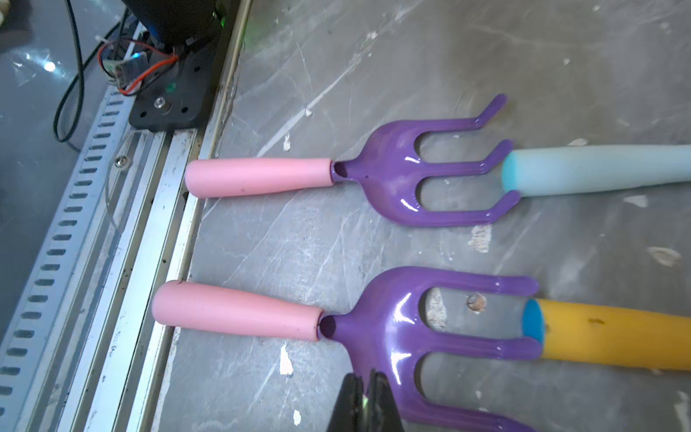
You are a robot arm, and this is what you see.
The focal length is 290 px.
<question>Please estimate how far the surface at (458,331) lies from the surface at (16,278). Give it in cm.</question>
<answer>About 32.7 cm</answer>
<question>Please estimate how far the surface at (372,356) lies from the surface at (228,302). Give it in cm.</question>
<answer>About 8.6 cm</answer>
<question>Please estimate how far the surface at (105,16) lies from the surface at (584,181). Give it in cm.</question>
<answer>About 46.4 cm</answer>
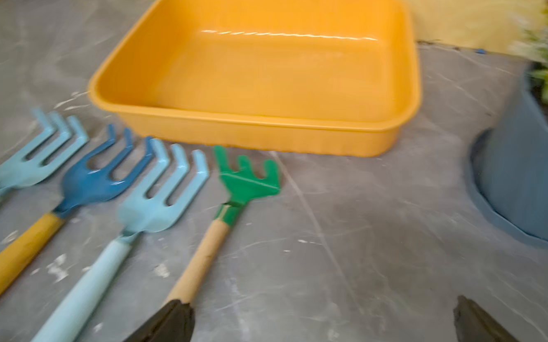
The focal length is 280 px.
<question>Please estimate how far the surface at (236,132) lies from the surface at (247,280). Give it in cm.</question>
<answer>About 14.4 cm</answer>
<question>Please estimate how far the surface at (414,285) lies from the surface at (107,263). Give it in cm.</question>
<answer>About 28.1 cm</answer>
<question>Please estimate how far the surface at (504,156) lies from the surface at (436,249). Give it in cm.</question>
<answer>About 10.3 cm</answer>
